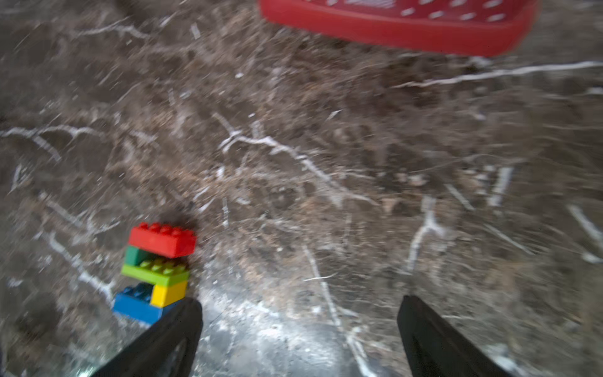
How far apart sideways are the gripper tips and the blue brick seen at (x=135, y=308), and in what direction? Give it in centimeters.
Left: 17.9 cm.
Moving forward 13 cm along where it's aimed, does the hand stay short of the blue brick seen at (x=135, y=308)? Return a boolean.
False
